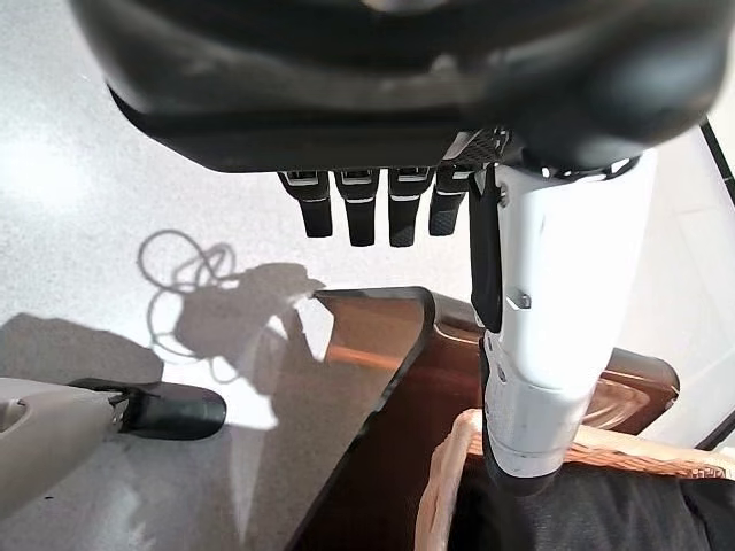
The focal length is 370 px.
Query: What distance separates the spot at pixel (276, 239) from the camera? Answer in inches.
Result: Its depth is about 22 inches.
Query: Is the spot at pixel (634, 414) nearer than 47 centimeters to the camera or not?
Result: Yes.
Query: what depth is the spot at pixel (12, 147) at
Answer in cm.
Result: Its depth is about 45 centimeters.
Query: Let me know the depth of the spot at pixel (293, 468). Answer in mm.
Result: Roughly 506 millimeters from the viewpoint.
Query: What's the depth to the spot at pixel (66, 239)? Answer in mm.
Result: It's 451 millimeters away.
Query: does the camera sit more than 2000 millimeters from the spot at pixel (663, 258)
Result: No.
